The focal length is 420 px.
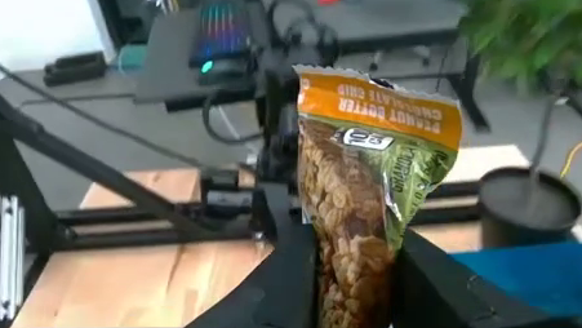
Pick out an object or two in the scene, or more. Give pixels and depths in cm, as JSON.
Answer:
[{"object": "granola bar", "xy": [373, 155], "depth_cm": 8.9}]

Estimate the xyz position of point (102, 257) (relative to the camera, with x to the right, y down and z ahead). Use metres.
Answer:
(-0.270, 0.135, 0.608)

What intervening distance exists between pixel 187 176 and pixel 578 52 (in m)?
0.60

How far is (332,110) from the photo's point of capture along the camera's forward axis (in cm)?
9.3

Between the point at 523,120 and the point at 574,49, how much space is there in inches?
92.50

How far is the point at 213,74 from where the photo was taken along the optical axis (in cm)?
91.5

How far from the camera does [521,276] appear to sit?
19.35 inches

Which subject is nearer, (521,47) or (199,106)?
(521,47)

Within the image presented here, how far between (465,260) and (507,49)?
243mm

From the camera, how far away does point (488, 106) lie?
253.7 centimetres

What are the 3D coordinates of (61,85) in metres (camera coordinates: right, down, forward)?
(-1.769, -0.602, 3.282)

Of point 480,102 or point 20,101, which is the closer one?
point 480,102

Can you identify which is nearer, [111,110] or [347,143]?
[347,143]

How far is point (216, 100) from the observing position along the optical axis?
3.001 ft

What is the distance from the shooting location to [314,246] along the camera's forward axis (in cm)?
9.0

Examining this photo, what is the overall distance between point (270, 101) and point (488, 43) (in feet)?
0.74

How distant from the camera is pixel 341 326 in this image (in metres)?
0.09

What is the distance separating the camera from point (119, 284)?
1.860 feet
